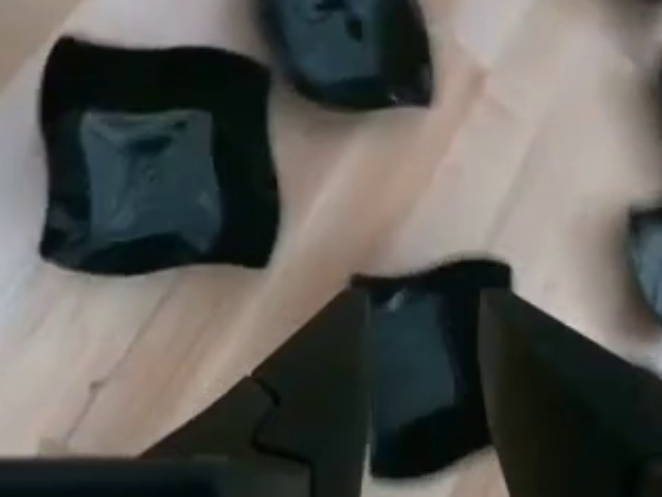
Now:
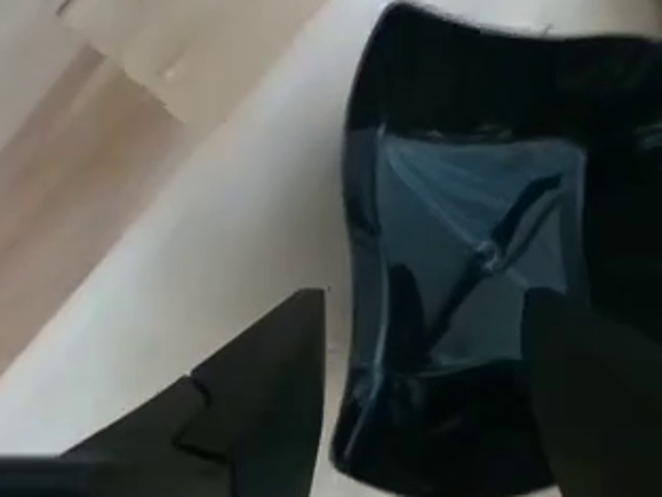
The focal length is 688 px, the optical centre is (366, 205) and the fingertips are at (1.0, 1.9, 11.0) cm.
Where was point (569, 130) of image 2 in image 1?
[197, 101]
